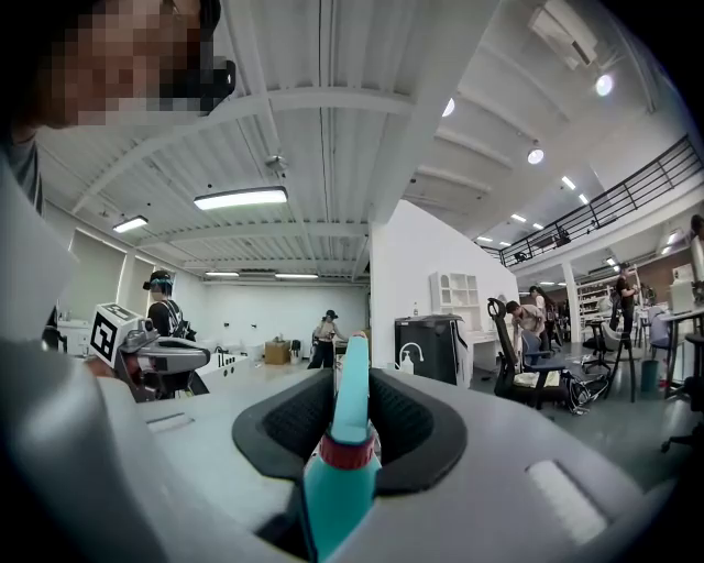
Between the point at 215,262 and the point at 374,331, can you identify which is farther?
the point at 215,262

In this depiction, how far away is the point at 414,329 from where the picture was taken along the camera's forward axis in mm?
1670

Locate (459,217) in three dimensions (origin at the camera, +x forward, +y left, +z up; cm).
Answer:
(717.6, -534.5, 336.1)

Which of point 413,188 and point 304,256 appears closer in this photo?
point 304,256

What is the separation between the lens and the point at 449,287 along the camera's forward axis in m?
2.880

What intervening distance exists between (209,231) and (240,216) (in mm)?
879

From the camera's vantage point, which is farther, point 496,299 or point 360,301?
point 360,301

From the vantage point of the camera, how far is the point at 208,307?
5.014m

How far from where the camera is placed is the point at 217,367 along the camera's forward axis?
74.97 inches

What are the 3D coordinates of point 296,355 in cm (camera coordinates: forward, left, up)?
(476.8, 171.0, -219.6)

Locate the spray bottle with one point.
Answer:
(344, 462)

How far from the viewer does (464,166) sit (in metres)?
4.795

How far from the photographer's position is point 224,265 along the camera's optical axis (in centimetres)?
417.3

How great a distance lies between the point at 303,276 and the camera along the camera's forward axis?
4.554 metres

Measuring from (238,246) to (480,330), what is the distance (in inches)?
216.65

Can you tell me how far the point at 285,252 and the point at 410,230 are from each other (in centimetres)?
292.6

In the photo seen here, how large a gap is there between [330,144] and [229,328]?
20.440 feet

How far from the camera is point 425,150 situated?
110.0 centimetres
